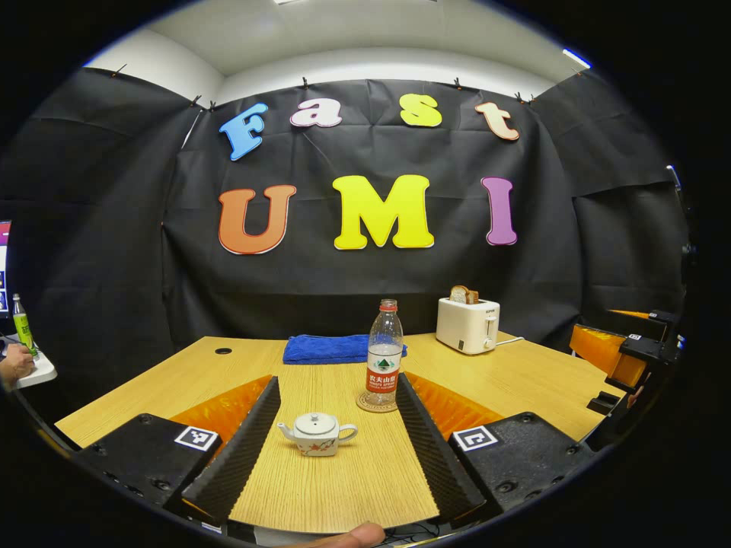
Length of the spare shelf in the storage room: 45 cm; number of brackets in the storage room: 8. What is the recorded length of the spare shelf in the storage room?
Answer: The recorded length of the spare shelf is 45 cm.
Estimate the camera's range to point (273, 165). Answer in centimetres.
Answer: Around 79.0 centimetres
Work out how far point (165, 174) is from the camera's viewpoint. Answer in centimetres.
Answer: Around 66.0 centimetres
For this image, determine the depth of point (157, 296). Answer in centimetres.
Answer: Around 64.2 centimetres
distance from camera to the counter located at (513, 377) in centimetres?
Answer: Around 42.7 centimetres
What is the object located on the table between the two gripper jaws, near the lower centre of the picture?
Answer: A small white teapot.
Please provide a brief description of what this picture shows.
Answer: A wide-angle view shows a two-jawed gripper over a wooden table holding several household items, with black fabric and colourful letters behind it.
